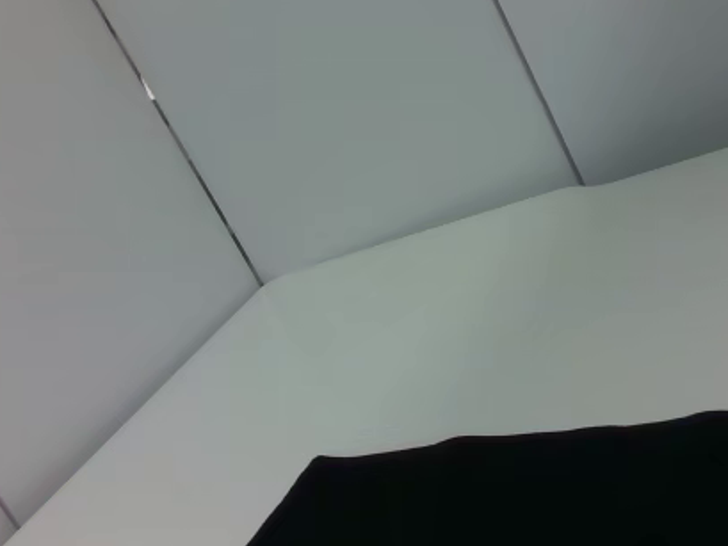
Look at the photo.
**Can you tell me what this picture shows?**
It shows smooth grey panels with narrow gaps between them, meeting a plain pale surface, with a solid black shape along the bottom edge.

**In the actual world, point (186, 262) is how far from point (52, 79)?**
Roughly 8.8 in.

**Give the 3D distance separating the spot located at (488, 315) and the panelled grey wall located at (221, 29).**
I'd say 16.0 in.

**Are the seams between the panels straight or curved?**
The seams look like thin, straight lines.

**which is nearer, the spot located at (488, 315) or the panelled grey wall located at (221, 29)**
the spot located at (488, 315)

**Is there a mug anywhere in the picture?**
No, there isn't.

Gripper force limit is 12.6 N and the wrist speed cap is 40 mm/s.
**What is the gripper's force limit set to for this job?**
12.6 N

